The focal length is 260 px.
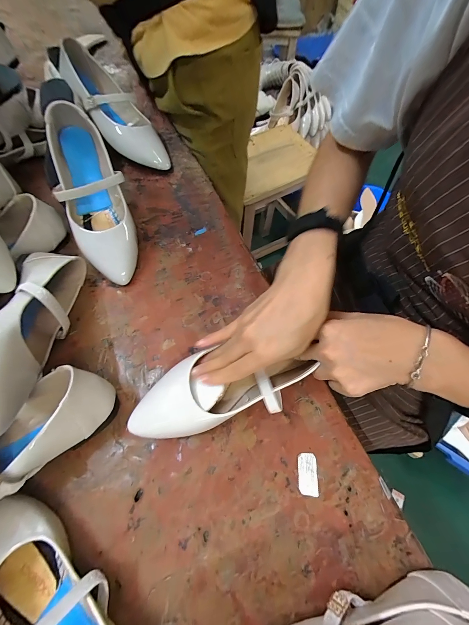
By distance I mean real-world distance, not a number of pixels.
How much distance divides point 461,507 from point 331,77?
5.917 ft

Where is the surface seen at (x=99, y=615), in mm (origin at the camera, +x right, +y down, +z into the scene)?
(-106, 238, 206)

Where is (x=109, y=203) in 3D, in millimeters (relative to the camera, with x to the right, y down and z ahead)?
(-189, -165, 395)

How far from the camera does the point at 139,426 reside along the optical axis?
0.909ft

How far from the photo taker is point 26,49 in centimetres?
68.1

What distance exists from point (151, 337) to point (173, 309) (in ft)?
0.157

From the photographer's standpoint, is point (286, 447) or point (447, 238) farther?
point (286, 447)

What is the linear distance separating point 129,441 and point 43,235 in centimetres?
30.3

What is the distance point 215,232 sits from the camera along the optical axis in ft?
1.386

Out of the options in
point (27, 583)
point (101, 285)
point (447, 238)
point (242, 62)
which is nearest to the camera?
point (447, 238)

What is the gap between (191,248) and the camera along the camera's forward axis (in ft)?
1.359

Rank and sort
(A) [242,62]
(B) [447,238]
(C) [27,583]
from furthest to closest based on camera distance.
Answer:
(A) [242,62] → (C) [27,583] → (B) [447,238]

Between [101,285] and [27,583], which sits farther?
[101,285]

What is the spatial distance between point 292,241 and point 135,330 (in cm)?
23.1

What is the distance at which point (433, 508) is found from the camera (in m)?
1.250

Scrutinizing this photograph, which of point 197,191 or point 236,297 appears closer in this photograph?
point 236,297

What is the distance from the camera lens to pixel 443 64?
0.606 feet

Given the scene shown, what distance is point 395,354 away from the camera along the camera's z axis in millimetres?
231

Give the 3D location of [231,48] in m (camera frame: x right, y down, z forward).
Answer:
(-0.005, -0.403, 0.400)

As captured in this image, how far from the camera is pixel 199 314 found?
0.362 metres

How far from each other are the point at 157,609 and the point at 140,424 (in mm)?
158

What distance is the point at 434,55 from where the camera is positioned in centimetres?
18.1

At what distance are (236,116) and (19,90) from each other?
1.221 ft
